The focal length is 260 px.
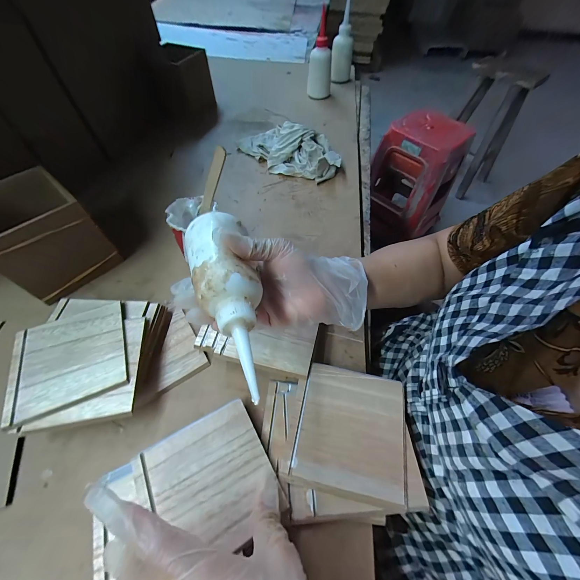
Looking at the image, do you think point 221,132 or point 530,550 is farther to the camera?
point 221,132

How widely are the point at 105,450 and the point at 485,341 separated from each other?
351 millimetres

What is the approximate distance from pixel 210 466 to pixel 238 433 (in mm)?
35

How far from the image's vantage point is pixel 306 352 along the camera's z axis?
29.0 centimetres

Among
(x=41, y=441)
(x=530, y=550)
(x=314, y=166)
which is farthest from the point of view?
(x=314, y=166)

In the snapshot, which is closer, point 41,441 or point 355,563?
point 355,563

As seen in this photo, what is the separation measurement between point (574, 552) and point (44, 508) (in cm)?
38.8

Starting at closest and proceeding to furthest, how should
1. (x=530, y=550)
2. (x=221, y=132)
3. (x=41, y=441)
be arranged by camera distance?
1. (x=530, y=550)
2. (x=41, y=441)
3. (x=221, y=132)

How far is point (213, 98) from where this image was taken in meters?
0.608

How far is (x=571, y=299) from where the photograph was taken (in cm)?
13.8

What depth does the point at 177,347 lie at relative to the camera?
0.316 meters

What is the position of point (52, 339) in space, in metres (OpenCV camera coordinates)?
(-0.259, 0.054, 0.283)

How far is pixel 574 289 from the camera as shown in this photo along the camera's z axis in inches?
5.59

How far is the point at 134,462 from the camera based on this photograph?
0.774ft

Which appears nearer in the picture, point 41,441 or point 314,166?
point 41,441

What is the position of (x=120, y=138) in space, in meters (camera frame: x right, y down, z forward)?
(-0.328, -0.294, 0.500)

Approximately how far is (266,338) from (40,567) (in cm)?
26.2

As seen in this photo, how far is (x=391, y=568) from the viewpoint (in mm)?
276

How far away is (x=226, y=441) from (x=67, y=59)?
626mm

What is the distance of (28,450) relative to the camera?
25.8 cm

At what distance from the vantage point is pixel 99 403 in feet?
0.831

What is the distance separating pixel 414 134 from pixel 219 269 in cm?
114.3

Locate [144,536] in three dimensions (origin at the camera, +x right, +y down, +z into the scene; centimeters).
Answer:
(-9.1, 15.4, 16.2)
